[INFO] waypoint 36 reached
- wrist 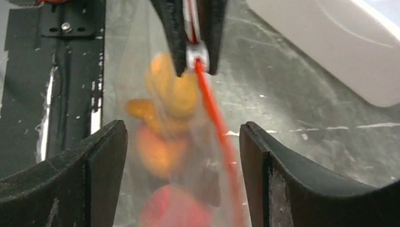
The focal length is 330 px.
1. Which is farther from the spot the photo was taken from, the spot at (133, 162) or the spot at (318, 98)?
The spot at (318, 98)
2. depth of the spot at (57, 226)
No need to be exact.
~8 cm
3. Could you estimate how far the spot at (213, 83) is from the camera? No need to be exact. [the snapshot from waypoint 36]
~43 cm
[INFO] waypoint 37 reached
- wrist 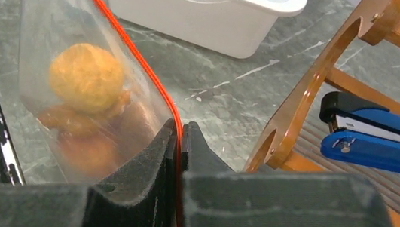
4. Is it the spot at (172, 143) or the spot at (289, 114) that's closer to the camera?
The spot at (172, 143)
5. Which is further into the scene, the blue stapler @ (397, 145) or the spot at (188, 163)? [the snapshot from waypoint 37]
The blue stapler @ (397, 145)
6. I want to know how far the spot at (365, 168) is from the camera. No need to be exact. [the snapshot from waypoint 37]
~33 cm
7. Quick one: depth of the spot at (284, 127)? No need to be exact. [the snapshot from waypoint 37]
~30 cm
